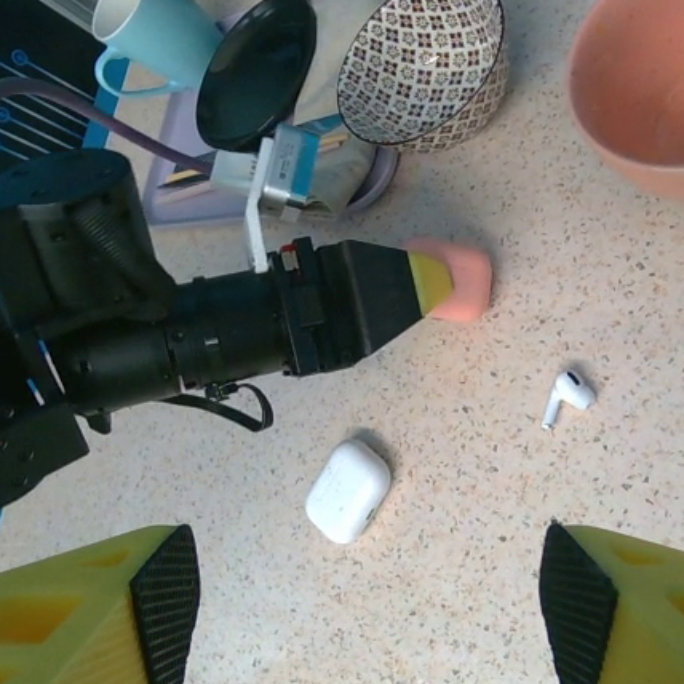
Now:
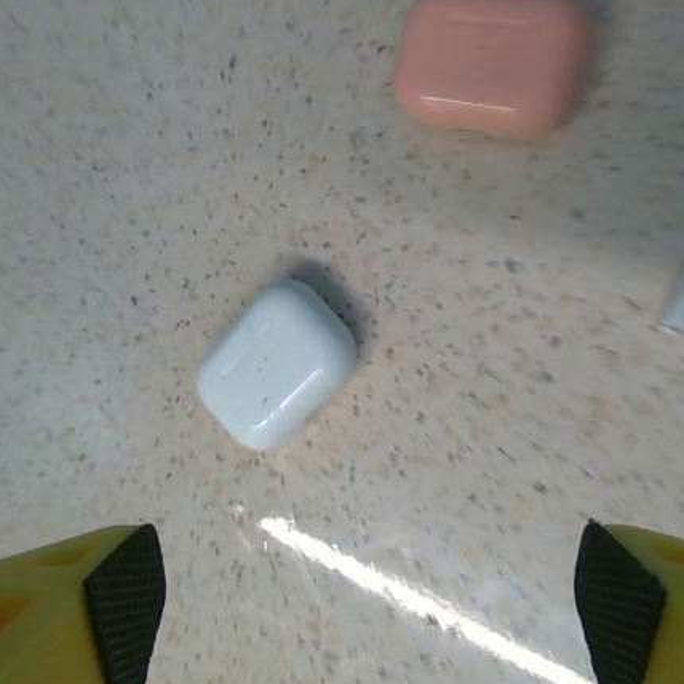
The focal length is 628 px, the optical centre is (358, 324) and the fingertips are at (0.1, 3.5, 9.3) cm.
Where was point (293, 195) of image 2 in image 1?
[351, 394]
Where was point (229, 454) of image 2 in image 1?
[330, 555]
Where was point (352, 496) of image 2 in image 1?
[400, 567]
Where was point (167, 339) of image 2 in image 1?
[291, 491]
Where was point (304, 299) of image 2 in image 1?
[359, 447]
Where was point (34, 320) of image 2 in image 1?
[218, 495]
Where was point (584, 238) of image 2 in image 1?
[499, 386]
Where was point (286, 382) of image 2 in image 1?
[352, 495]
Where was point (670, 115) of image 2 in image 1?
[528, 314]
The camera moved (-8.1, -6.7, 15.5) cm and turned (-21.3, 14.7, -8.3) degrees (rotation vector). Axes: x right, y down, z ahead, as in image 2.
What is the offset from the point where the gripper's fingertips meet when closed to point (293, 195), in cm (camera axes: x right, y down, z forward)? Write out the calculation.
Match in image 1: (351, 394)
Lens distortion: small
Corrected for the turn = (351, 394) rotated by (21.3, -14.7, 8.3) degrees = (189, 140)
Shift in x = 189 - 293 = -104 px
Pixels from centre = 189 - 358 = -169 px
Depth = (focal length * move right - pixels from centre * move ahead) / shift = (628 * (-8.1) - (-169) * 15.5) / (-104) = (-5086.8 - (-2619.5)) / (-104) = -2467.3 / (-104) = 23.7 cm
Right of the camera = (x - centre x) * depth / focal length = (293 - 358) * 23.7 / 628 = -2.5 cm
Down from the camera = (y - centre y) * depth / focal length = (195 - 324) * 23.7 / 628 = -4.9 cm
From the fingertips = (right, down, depth) - fingertips = (-2.5, -4.9, 23.7) - (0.1, 3.5, 9.3) = (-2.6, -8.4, 14.4) cm
Would the fingertips close on that exact spot? no
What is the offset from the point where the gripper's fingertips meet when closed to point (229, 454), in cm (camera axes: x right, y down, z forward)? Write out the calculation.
Match in image 1: (330, 555)
Lens distortion: small
Corrected for the turn = (330, 555) rotated by (21.3, -14.7, 8.3) degrees = (152, 298)
Shift in y = 298 - 454 = -156 px
Pixels from centre = 298 - 324 = -26 px
Depth = (focal length * move down - pixels from centre * move ahead) / shift = (628 * (-6.7) - (-26) * 15.5) / (-156) = (-4207.6 - (-403)) / (-156) = -3804.6 / (-156) = 24.4 cm
Right of the camera = (x - centre x) * depth / focal length = (229 - 358) * 24.4 / 628 = -5.0 cm
Down from the camera = (y - centre y) * depth / focal length = (454 - 324) * 24.4 / 628 = 5.1 cm
From the fingertips = (right, down, depth) - fingertips = (-5.0, 5.1, 24.4) - (0.1, 3.5, 9.3) = (-5.1, 1.6, 15.1) cm
Would the fingertips close on that exact spot? no
